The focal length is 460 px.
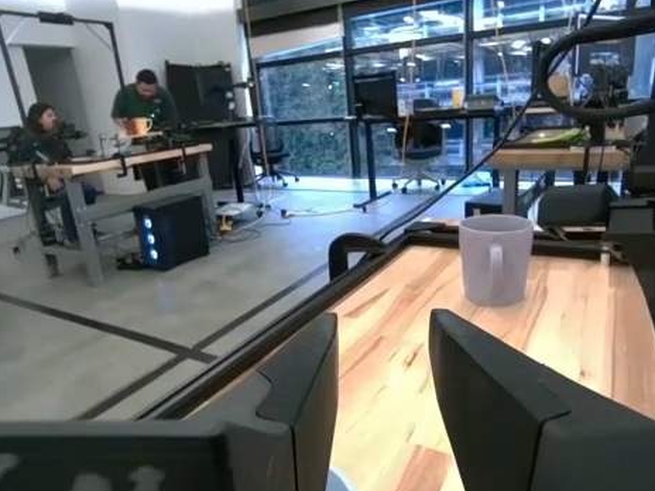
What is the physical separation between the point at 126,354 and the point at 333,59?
4.091 m

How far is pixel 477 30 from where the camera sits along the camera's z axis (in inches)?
172.17

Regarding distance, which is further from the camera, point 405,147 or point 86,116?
point 86,116

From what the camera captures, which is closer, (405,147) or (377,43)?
(405,147)

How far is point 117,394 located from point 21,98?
4126 mm

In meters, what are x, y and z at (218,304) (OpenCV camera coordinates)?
(-0.659, 0.355, 2.779)

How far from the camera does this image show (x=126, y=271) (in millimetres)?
3554

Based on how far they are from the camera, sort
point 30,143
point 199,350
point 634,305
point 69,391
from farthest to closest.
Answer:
point 30,143 → point 199,350 → point 69,391 → point 634,305

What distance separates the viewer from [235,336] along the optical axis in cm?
234.9

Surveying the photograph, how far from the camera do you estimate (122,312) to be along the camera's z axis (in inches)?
109.99

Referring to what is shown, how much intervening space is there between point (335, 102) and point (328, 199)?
1.176 meters

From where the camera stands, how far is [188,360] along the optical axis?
2.166 meters

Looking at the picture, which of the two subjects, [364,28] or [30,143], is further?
[364,28]

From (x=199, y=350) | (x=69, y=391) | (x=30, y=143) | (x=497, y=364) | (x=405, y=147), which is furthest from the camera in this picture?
(x=405, y=147)

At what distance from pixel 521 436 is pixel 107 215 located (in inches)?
144.61

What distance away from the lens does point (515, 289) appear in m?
0.562

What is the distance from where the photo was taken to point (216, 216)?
13.940ft

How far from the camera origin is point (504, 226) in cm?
60.3

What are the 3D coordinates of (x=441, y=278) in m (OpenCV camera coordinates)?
(0.168, 0.049, 0.672)

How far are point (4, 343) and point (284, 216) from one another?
2717 mm

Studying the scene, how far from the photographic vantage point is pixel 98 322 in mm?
2687

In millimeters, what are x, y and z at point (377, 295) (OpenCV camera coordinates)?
(70, 69, 631)

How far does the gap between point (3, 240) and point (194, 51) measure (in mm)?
2833
